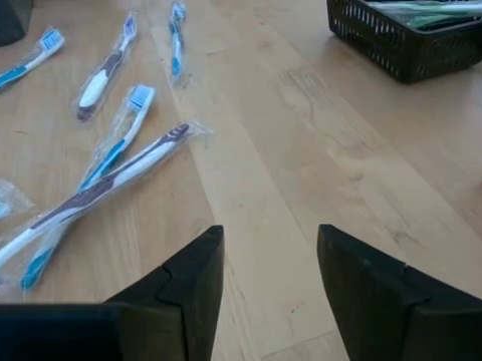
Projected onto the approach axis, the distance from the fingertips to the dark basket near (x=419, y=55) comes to 183 mm.
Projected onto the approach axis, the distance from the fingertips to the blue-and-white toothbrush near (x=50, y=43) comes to 303 mm.
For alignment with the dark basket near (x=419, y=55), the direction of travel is right.
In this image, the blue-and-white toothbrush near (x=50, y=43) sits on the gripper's left.
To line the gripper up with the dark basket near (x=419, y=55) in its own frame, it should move 134 mm to the right and 60 mm up.
